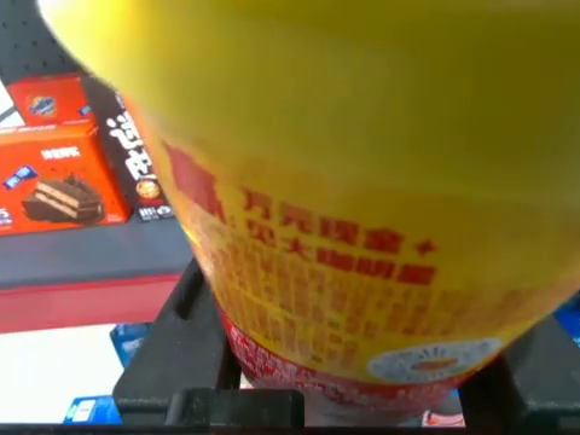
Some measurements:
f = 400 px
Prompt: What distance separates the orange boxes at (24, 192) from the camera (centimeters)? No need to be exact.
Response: 39 centimeters

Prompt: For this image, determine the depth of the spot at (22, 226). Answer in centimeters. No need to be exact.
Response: 41 centimeters

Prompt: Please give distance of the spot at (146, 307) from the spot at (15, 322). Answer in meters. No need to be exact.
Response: 0.11 meters

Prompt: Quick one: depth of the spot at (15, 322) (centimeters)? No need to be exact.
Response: 35 centimeters

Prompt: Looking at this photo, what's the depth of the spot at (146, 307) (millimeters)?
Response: 353 millimeters

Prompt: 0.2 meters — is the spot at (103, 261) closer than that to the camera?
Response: no

